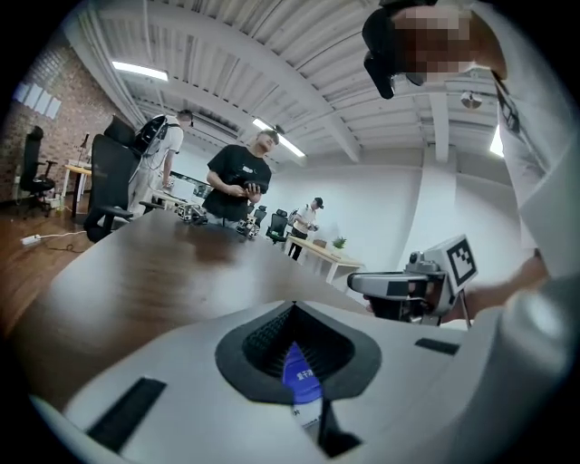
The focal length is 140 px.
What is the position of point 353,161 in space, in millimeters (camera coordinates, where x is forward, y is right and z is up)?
(2617, 1316, 1518)

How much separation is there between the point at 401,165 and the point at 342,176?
1213mm

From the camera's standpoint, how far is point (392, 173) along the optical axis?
201.8 cm

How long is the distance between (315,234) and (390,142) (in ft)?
7.860

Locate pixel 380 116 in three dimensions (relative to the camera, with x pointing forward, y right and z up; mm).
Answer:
(1531, 1362, 1808)

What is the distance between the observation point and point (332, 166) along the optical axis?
9.878 ft

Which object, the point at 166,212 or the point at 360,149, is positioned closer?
the point at 166,212

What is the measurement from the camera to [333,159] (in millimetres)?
3030

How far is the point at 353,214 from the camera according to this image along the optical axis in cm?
248.0

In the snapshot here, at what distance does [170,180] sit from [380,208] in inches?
126.70

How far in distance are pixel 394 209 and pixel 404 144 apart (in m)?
1.258

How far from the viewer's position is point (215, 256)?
1.390 ft

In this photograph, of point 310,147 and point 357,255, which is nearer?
point 357,255

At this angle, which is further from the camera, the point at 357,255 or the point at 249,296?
the point at 357,255

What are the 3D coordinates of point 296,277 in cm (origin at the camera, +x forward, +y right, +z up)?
(53.1, 1.6, -18.3)

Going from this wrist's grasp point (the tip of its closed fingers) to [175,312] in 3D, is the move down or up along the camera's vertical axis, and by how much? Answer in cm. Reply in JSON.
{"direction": "down", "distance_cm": 7.5}

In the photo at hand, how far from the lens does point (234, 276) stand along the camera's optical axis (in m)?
0.358

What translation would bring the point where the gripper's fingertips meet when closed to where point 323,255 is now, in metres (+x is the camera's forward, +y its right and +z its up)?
(1.574, 0.374, -0.237)

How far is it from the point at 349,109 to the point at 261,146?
6.135 feet

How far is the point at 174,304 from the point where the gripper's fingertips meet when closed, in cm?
22.9

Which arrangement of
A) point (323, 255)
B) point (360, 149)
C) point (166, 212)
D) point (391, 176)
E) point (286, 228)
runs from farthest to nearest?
point (286, 228), point (360, 149), point (391, 176), point (323, 255), point (166, 212)

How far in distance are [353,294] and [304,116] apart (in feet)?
11.016

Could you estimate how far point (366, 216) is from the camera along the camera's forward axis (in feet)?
7.523

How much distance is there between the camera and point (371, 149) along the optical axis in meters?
2.357

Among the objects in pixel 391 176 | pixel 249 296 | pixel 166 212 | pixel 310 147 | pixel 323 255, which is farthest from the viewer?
pixel 310 147

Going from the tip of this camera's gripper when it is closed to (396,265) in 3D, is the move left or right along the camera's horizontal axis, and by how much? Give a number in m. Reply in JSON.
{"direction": "right", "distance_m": 1.589}

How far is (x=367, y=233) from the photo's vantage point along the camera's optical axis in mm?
2228
